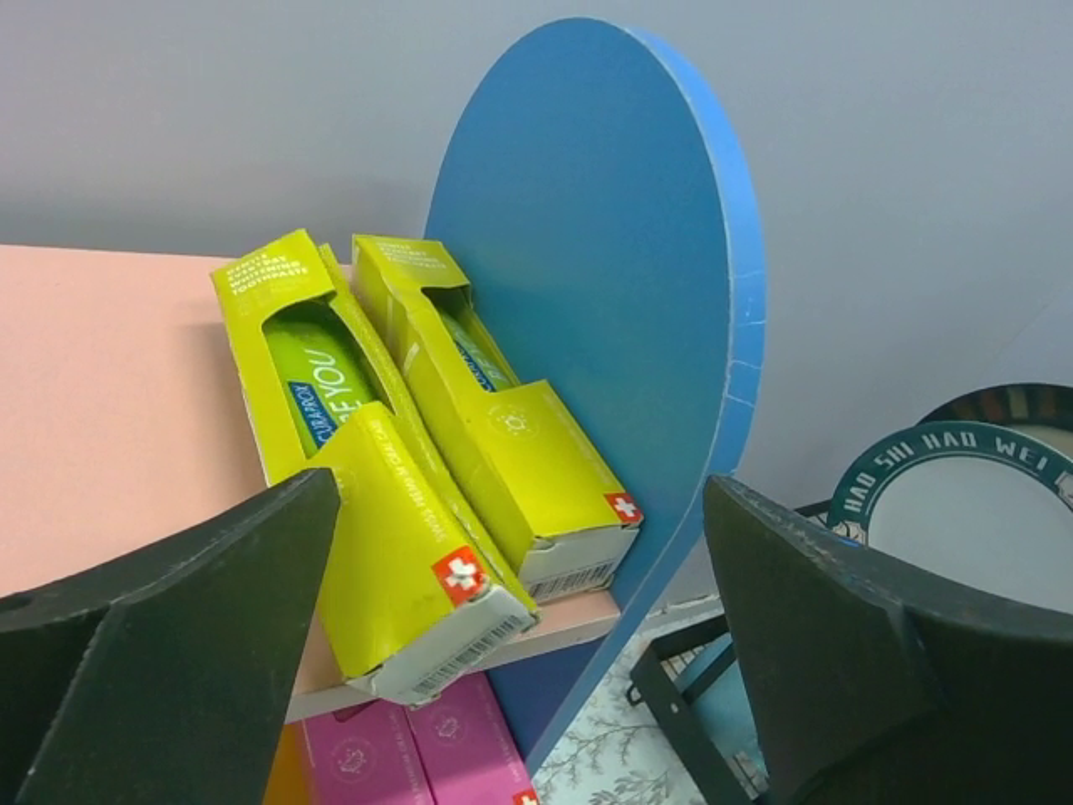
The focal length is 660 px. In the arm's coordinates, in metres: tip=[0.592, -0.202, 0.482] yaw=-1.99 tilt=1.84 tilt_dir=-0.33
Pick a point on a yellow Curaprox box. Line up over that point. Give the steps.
Yellow Curaprox box: pixel (557, 510)
Spot straight below the gripper: (494, 542)
Gap right in the image ≈ 0.016 m
Gap up in the image ≈ 0.014 m
Image right, in the arm's axes = (cos(yaw), sin(yaw)) = (cos(-1.99), sin(-1.99)) = (-0.407, -0.913)
Image up, in the arm's axes = (-sin(yaw), cos(yaw)) = (0.913, -0.407)
Move = gap right × image right + gap up × image up = 0.016 × (-0.407, -0.913) + 0.014 × (0.913, -0.407) = (0.006, -0.020) m
New position = tip + move = (0.592, -0.202) + (0.006, -0.020) = (0.598, -0.222) m
Distance to move = √(0.006² + (-0.020)²) = 0.021 m
Lined up already (within 0.02 m)? 0.021 ≥ 0.02, so no
